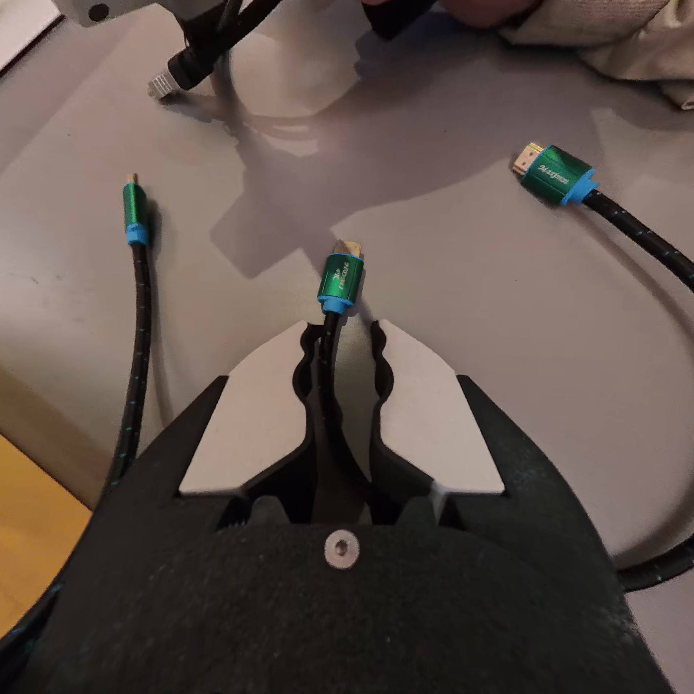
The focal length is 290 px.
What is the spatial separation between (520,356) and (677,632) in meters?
0.119

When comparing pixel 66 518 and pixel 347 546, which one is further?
pixel 66 518

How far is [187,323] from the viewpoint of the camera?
0.160 metres

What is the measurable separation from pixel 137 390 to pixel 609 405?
225 millimetres

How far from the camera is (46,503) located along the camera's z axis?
0.400ft

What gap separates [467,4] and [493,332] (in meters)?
0.185

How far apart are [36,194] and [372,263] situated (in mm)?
221

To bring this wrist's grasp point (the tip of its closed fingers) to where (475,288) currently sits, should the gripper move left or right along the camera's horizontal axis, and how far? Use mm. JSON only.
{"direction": "right", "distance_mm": 70}

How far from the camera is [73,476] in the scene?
143 mm

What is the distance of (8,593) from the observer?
0.084m

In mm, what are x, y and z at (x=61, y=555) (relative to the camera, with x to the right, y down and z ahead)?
(-104, 76, 106)

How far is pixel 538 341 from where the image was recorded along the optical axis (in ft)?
0.477

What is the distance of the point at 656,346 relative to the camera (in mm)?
141

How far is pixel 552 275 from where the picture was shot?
0.503ft

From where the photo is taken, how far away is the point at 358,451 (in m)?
0.138

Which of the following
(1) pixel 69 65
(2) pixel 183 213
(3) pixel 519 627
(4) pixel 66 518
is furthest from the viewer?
(1) pixel 69 65

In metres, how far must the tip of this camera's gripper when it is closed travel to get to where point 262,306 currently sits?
0.049

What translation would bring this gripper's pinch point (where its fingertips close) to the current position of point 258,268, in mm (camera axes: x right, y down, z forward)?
(-49, -34, 22)

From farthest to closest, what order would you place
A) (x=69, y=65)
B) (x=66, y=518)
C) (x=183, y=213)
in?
(x=69, y=65), (x=183, y=213), (x=66, y=518)

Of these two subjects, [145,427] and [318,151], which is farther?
[318,151]

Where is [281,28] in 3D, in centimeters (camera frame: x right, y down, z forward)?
(-4.8, -23.1, 21.1)

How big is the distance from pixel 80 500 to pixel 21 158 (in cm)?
22.6

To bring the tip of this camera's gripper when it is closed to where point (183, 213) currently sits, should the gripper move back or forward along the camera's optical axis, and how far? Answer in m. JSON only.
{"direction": "forward", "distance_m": 0.034}

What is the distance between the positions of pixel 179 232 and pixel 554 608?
0.213 meters

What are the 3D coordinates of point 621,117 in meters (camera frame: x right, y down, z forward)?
(0.165, -0.138, 0.174)

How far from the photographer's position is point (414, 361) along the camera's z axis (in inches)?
3.93

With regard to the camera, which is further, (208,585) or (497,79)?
(497,79)
